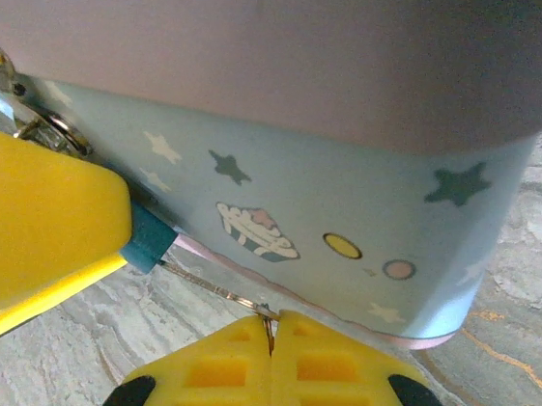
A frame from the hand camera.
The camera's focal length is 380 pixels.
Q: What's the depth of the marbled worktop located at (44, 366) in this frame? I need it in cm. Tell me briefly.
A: That's 18.1 cm.
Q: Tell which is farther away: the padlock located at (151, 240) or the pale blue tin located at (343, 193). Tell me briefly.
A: The padlock, it's more distant.
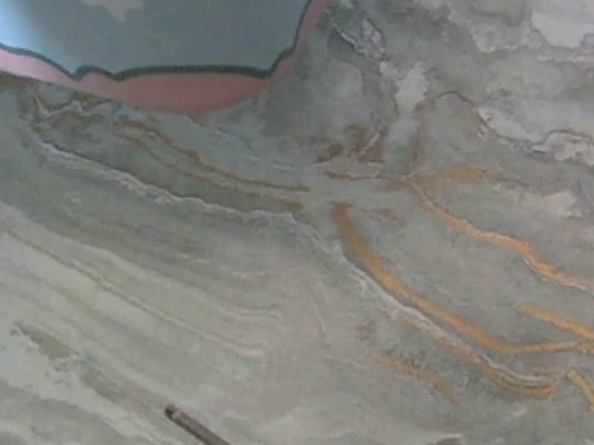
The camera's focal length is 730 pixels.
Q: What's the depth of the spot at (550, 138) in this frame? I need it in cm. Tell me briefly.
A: That's 13.5 cm.
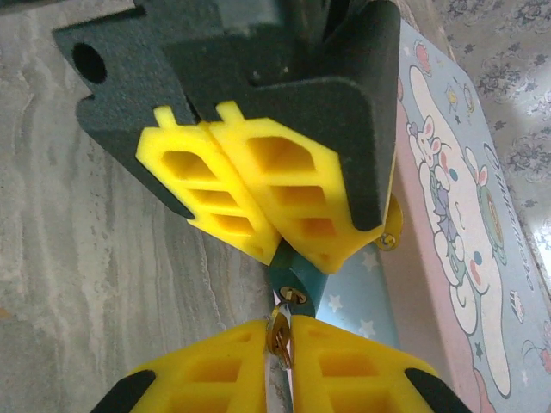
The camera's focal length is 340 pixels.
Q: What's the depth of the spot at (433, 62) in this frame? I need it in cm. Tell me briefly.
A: That's 16.1 cm.
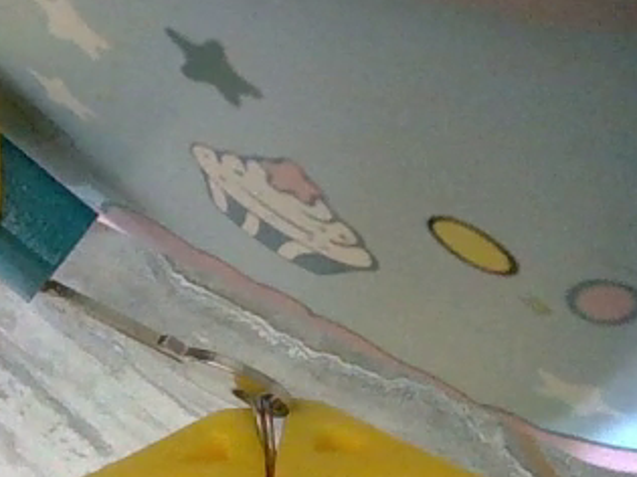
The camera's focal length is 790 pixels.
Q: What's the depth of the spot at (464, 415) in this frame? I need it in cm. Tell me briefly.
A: That's 13.7 cm.
